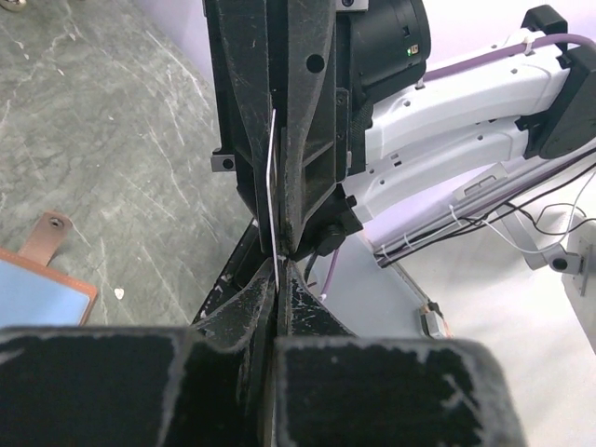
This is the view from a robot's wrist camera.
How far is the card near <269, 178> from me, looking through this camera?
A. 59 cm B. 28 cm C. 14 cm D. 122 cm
C.

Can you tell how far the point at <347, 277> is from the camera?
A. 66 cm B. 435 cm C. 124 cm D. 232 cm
A.

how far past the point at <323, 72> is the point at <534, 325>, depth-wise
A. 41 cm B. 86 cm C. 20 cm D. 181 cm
B.

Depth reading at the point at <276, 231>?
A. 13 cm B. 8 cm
A.

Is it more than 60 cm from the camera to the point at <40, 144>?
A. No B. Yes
A.

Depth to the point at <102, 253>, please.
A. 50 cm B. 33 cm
B.

